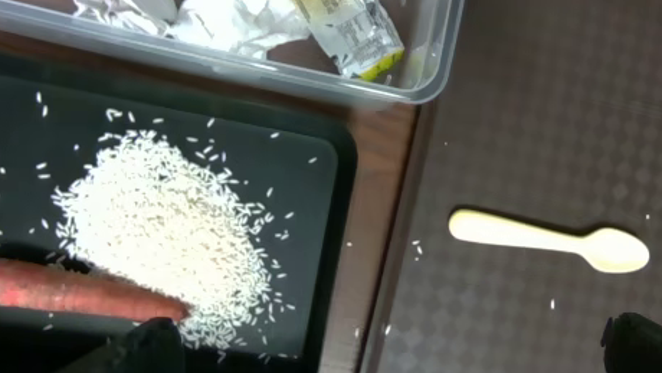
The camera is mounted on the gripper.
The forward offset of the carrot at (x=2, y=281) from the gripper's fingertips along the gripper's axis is 0.151 m.
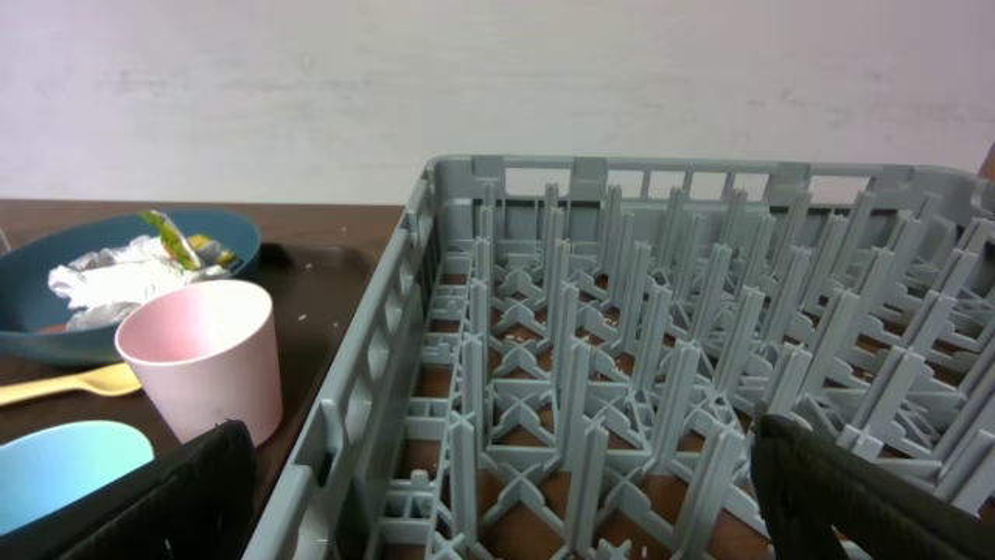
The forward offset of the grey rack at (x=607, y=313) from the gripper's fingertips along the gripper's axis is 0.297 m.
